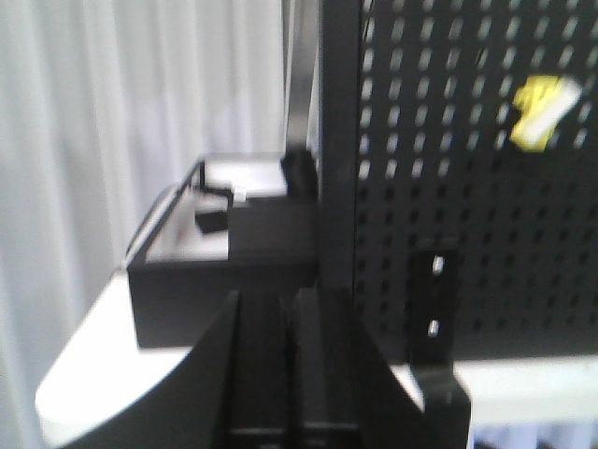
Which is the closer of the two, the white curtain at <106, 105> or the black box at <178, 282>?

The black box is nearer.

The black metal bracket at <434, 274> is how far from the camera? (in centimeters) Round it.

29 cm.

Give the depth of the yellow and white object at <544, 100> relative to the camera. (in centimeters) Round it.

That's 26 cm.

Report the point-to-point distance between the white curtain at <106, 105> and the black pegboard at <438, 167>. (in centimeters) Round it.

Roughly 86 cm in a straight line.

